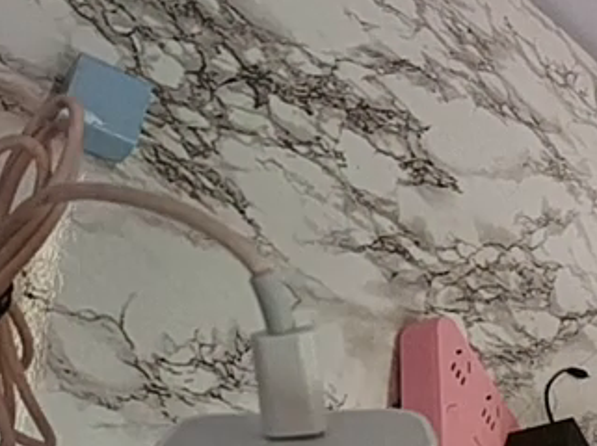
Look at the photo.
[request] Would you say the surface at (335, 341) sits under 700 millimetres away from the camera?
[reply] yep
[request] How far does the surface at (328, 86) lie from the point of view of this shot in mm?
[reply] 431 millimetres
[request] distance camera the surface at (504, 26)
Use mm.
[reply] 625 millimetres
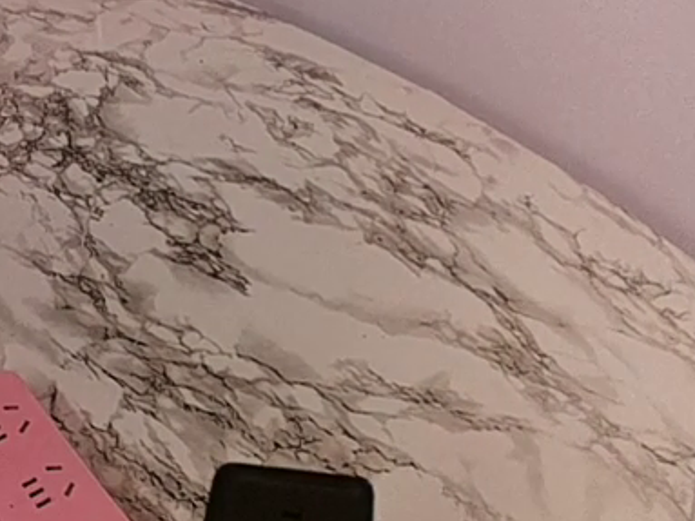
[request] Would you say the surface at (590, 182) sits under 800 millimetres away from the camera?
[reply] yep
[request] How far does the surface at (541, 240) lie from the point of view of this shot in mm?
[reply] 488 millimetres
[request] distance camera the surface at (342, 498)
Use mm.
[reply] 92 millimetres
